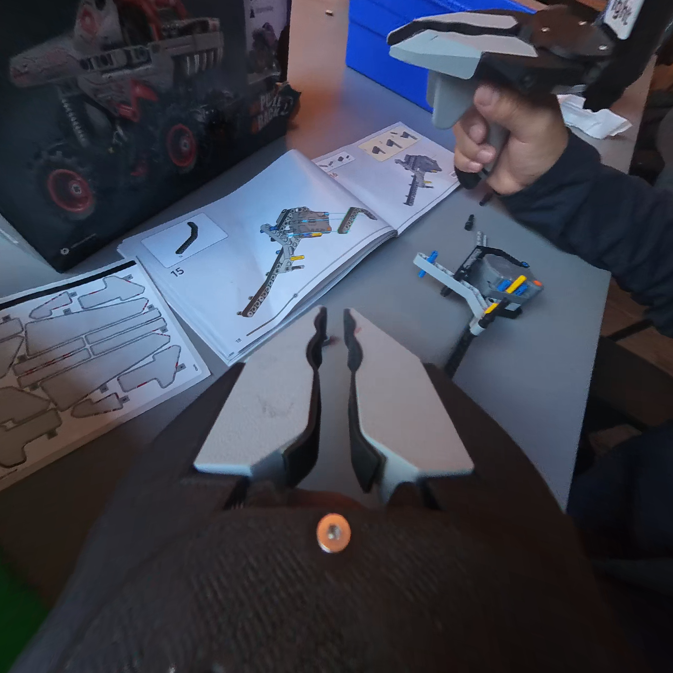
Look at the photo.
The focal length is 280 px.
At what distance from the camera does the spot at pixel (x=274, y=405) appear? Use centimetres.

I'd say 7.9 centimetres.

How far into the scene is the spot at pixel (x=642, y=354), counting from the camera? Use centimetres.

Maybe 130.8 centimetres.

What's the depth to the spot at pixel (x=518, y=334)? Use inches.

Roughly 9.5 inches.

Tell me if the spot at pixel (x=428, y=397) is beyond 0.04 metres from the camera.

yes

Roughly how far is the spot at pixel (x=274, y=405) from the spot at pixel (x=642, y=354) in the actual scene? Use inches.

Straight line: 74.4 inches.

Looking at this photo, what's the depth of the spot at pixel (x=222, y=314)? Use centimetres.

I'd say 19.6 centimetres.

